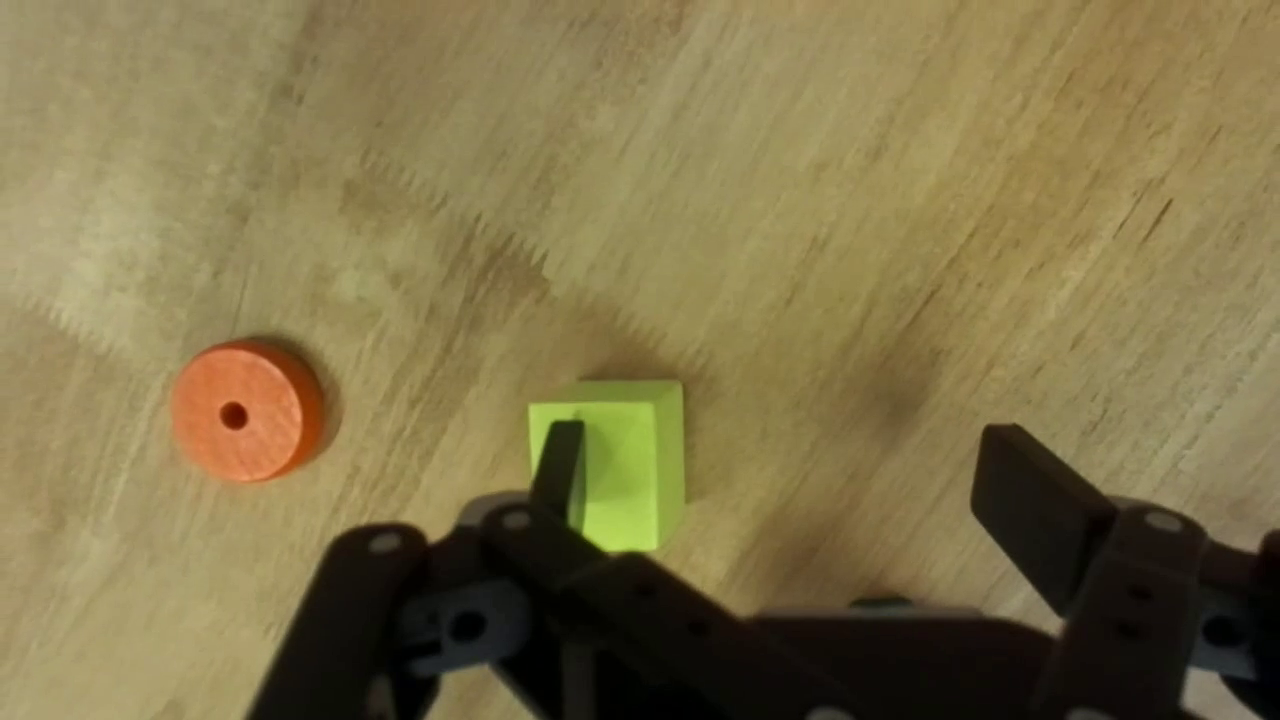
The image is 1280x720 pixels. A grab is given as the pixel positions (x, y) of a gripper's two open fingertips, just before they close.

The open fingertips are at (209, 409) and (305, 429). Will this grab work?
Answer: No

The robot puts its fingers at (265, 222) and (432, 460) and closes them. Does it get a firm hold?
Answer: No

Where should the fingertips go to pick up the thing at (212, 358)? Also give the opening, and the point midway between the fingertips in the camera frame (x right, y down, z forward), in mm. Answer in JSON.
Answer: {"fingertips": [[212, 301], [302, 509]], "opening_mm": 59, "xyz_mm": [-102, 11, 194]}

